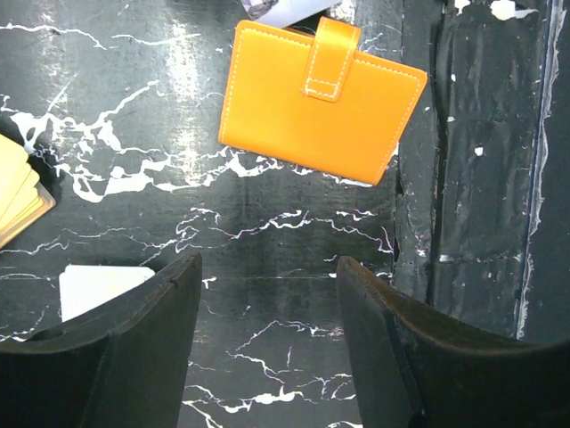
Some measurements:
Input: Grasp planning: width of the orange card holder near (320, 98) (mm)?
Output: 103 mm
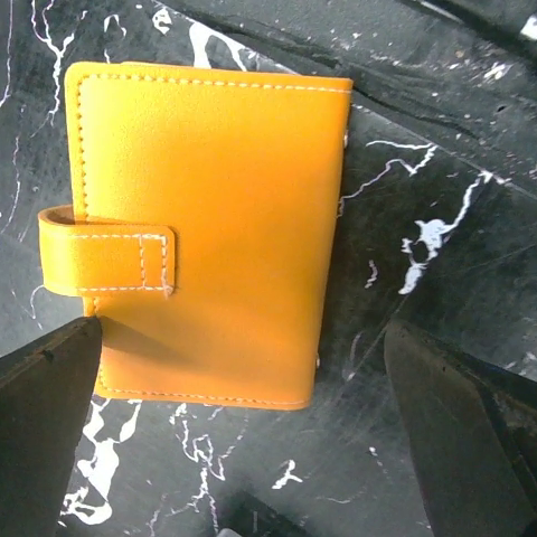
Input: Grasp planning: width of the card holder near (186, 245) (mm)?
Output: 82 mm
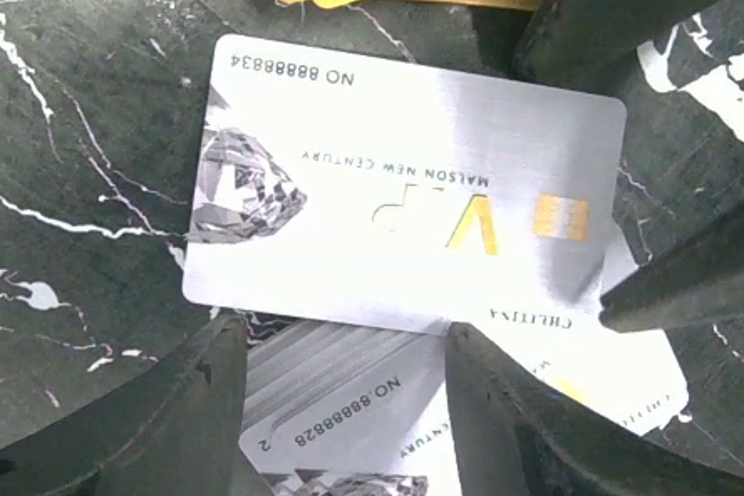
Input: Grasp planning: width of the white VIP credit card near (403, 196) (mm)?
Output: 53 mm
